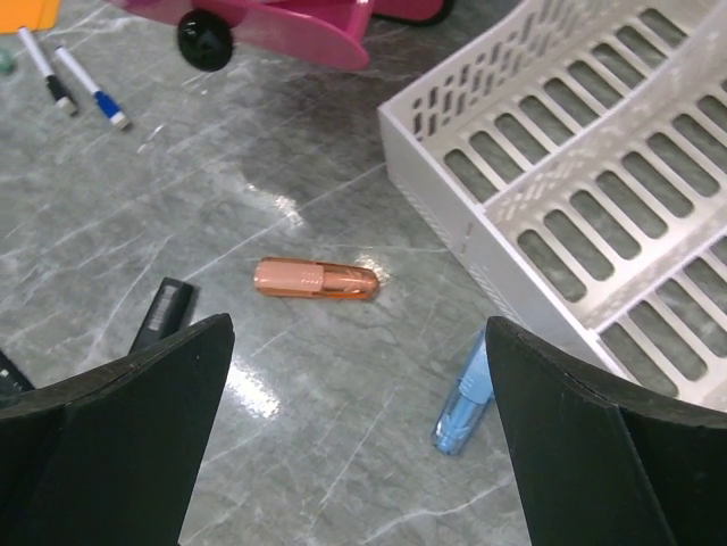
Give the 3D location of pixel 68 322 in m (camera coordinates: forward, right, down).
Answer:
(0.335, -0.230, 0.039)

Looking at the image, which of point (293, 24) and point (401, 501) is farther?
point (401, 501)

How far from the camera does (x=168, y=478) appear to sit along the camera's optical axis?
4.14 inches

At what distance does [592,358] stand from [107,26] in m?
0.478

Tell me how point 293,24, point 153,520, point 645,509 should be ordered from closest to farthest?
point 645,509
point 153,520
point 293,24

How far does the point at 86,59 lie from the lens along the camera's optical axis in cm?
39.8

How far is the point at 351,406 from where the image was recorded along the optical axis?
0.295 m

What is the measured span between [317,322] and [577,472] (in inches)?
9.54

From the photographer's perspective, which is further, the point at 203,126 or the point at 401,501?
the point at 203,126

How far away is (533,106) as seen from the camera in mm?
332

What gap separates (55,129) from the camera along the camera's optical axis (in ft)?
1.254

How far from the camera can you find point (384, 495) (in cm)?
28.0

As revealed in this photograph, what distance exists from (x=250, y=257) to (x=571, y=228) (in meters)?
0.230

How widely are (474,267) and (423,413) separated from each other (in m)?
0.100

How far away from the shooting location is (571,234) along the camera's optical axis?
30.5cm

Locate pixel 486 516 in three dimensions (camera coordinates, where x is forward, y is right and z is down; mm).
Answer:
(270, 70, 150)

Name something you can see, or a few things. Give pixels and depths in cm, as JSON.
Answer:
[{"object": "orange highlighter", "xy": [315, 279], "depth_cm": 30.6}, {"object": "blue highlighter", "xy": [466, 398], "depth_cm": 27.7}]

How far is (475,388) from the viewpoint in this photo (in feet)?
0.911
